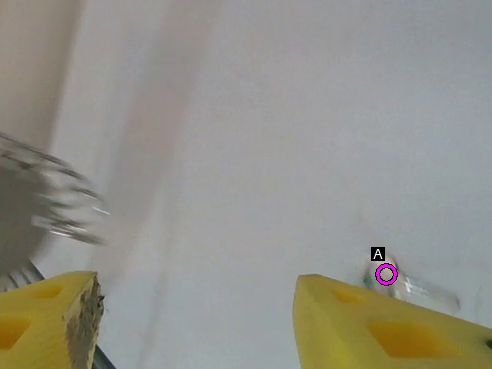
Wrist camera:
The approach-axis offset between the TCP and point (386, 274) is 11.4 centimetres.
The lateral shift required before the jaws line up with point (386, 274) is 11.1 centimetres right.
